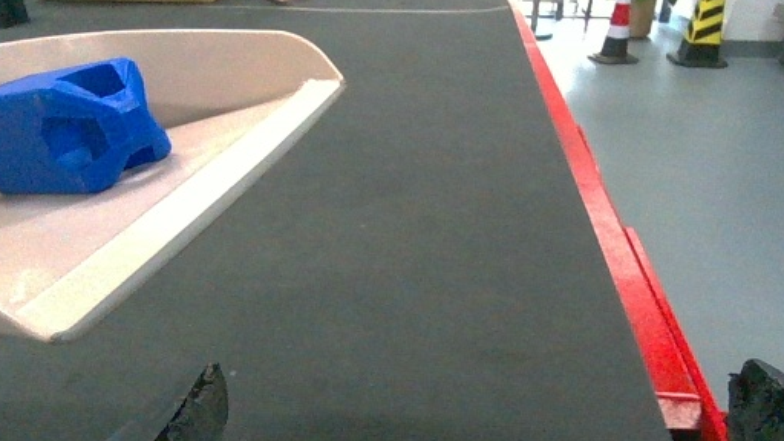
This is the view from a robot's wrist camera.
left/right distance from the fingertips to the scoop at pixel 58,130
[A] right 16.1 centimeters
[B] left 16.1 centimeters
[B] left 16.1 centimeters

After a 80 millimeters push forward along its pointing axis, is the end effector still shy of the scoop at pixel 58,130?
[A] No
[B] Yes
[B] Yes

